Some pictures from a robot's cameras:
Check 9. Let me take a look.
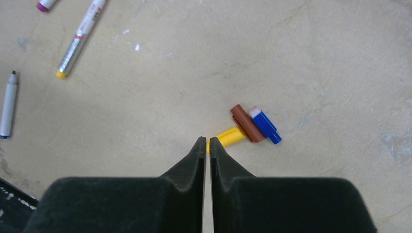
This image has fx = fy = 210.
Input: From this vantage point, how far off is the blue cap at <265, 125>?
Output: That's 199mm.
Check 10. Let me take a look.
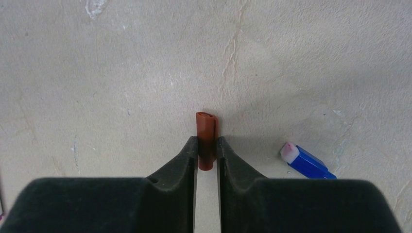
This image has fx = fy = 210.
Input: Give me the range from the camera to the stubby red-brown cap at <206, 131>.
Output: Roughly 141mm.
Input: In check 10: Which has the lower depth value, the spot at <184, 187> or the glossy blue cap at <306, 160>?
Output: Should be the spot at <184, 187>.
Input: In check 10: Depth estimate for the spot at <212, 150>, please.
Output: Approximately 147mm.
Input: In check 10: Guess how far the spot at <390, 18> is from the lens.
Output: It's roughly 116mm from the lens.
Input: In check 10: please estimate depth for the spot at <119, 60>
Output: Depth: 145mm.
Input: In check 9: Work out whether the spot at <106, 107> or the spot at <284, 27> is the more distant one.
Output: the spot at <106, 107>
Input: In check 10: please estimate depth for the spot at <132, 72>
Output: 146mm or so.
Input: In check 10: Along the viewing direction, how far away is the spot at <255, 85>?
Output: About 137mm from the camera.
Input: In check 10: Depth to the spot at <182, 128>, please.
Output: Looks like 153mm.
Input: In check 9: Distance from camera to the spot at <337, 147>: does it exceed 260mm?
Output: no
